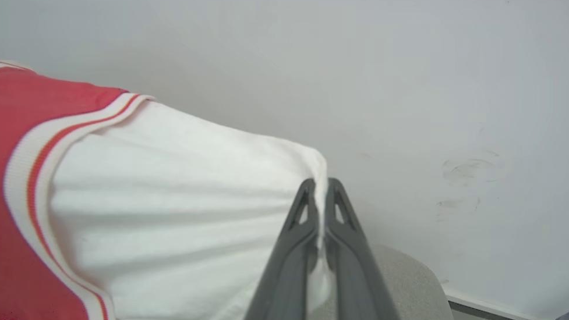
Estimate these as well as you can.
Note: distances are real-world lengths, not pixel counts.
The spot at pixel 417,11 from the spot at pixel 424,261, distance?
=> 58.7 cm.
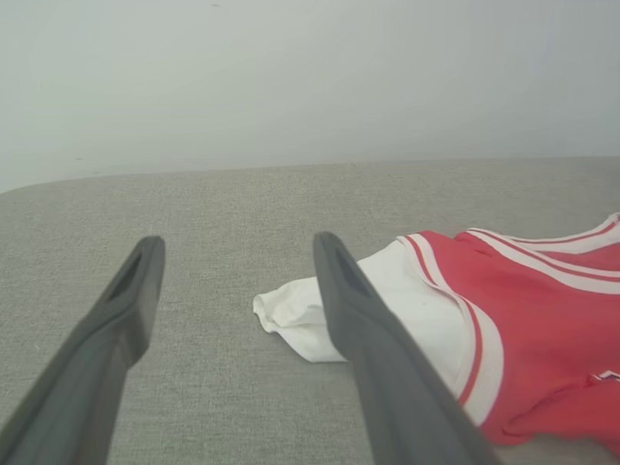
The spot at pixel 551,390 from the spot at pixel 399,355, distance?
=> 17.6 cm.
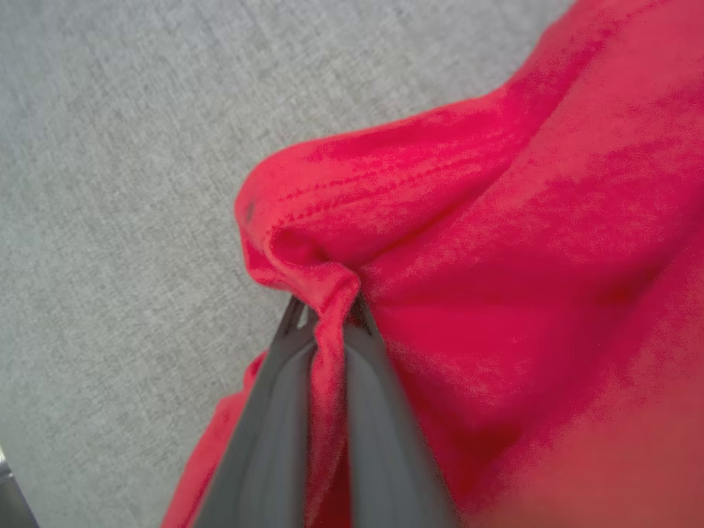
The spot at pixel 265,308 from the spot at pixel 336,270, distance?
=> 2.8 cm.
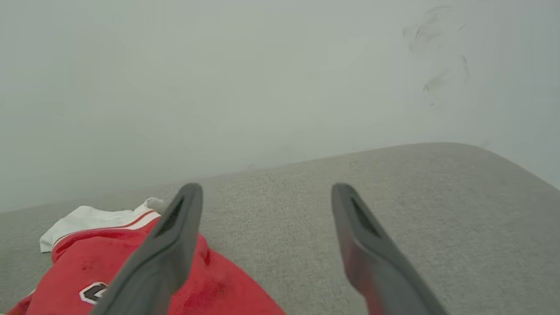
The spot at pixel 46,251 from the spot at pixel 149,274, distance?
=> 31.3 cm.
